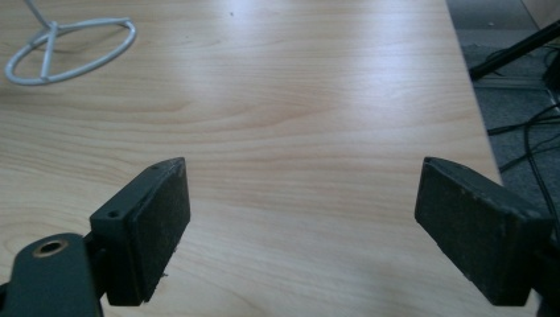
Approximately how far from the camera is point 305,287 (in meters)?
0.127

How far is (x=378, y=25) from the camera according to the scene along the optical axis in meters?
0.269

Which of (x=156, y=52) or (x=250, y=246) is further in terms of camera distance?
(x=156, y=52)

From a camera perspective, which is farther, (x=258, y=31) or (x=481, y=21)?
(x=481, y=21)

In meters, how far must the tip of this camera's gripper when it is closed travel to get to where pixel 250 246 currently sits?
0.054

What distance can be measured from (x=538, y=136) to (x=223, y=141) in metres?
1.236

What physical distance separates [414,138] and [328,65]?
9.8 centimetres

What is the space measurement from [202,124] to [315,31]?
0.496 ft

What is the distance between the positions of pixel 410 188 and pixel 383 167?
1.9cm

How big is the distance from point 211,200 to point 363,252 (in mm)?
86

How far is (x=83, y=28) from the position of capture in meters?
0.361

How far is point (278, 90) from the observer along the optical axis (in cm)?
22.2

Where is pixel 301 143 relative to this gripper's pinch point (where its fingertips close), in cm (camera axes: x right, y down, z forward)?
(0.5, -1.6, 7.0)

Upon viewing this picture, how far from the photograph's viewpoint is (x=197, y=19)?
1.096ft

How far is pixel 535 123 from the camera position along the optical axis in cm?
102.9

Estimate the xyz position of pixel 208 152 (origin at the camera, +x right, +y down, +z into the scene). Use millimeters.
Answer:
(-47, -4, 187)

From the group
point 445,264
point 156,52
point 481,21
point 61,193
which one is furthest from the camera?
point 481,21

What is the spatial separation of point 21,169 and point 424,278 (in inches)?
10.13

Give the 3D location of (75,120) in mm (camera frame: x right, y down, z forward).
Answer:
(-163, -30, 229)

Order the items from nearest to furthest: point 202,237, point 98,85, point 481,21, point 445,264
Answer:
point 445,264, point 202,237, point 98,85, point 481,21

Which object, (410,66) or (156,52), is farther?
(156,52)

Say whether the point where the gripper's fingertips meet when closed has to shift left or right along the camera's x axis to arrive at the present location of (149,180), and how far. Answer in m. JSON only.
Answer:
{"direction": "left", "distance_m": 0.045}

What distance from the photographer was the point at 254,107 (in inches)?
8.34

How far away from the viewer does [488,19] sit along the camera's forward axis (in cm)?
135.9

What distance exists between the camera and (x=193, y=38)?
0.300 meters

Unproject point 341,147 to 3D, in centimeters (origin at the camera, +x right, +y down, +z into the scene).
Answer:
(3.8, -0.7, 17.7)

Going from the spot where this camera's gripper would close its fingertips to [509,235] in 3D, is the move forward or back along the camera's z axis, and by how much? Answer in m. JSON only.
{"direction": "back", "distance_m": 0.050}
